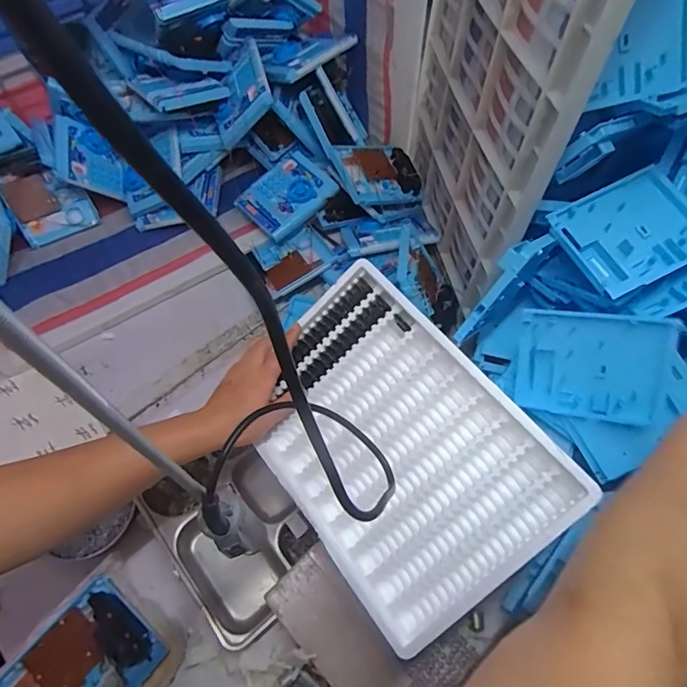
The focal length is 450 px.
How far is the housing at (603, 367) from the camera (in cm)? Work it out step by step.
Edge pixels: (511, 360), (667, 378)
Physical size ≈ 18.8 cm
Size in pixels = sqrt((667 - 511)^2 + (378 - 360)^2) = 157 px
Depth = focal length * physical size / size in pixels = 450 * 18.8 / 157 = 53.9 cm
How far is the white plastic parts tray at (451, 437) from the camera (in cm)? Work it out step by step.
Edge pixels: (300, 319), (536, 555)
Physical size ≈ 37.0 cm
Size in pixels = sqrt((536 - 300)^2 + (555 - 319)^2) = 334 px
Depth = focal length * physical size / size in pixels = 450 * 37.0 / 334 = 49.9 cm
